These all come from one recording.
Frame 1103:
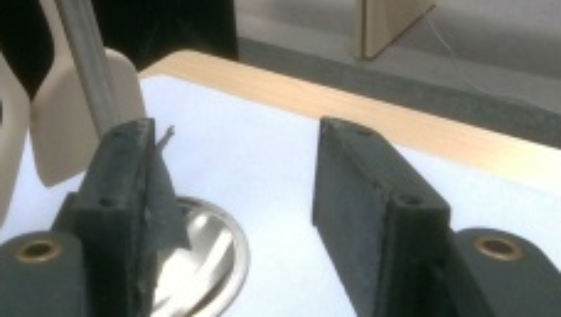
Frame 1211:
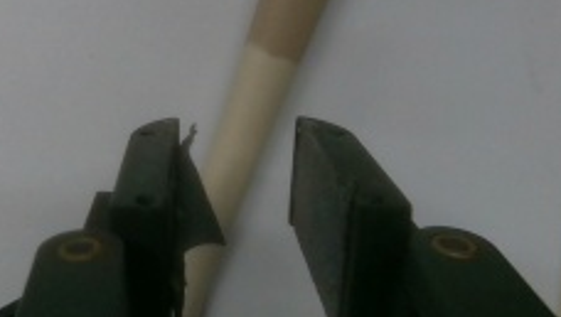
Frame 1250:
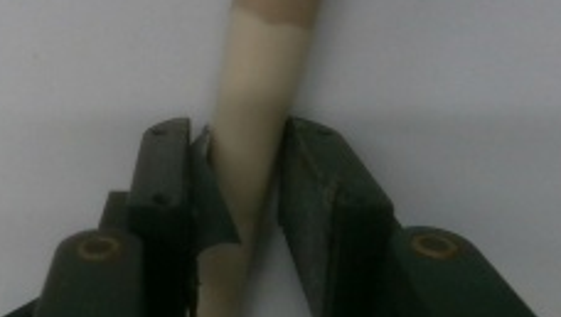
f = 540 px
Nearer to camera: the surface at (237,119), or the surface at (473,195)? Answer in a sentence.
The nearer one is the surface at (237,119).
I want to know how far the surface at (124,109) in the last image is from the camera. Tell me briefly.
Maybe 12cm.
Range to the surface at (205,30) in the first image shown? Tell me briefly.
Somewhere near 148cm.
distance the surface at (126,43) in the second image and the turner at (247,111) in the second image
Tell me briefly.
Somewhere around 4cm.
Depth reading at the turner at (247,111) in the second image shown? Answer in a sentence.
It's 15cm away.
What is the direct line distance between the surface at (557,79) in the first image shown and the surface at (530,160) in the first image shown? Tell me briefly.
About 145cm, straight-line.
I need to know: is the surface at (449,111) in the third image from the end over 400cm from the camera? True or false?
False
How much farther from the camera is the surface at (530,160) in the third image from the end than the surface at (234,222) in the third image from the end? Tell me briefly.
Close to 7cm.
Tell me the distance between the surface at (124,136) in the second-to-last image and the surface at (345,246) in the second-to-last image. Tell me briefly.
roughly 10cm
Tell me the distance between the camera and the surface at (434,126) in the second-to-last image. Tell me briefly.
Close to 16cm.
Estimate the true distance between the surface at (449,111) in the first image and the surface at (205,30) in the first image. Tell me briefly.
Close to 77cm.
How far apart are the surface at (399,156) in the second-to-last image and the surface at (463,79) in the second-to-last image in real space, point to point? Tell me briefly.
Roughly 3cm in a straight line.
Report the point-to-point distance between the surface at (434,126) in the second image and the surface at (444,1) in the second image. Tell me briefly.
4cm or so.
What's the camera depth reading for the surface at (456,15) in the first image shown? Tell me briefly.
Somewhere near 219cm.
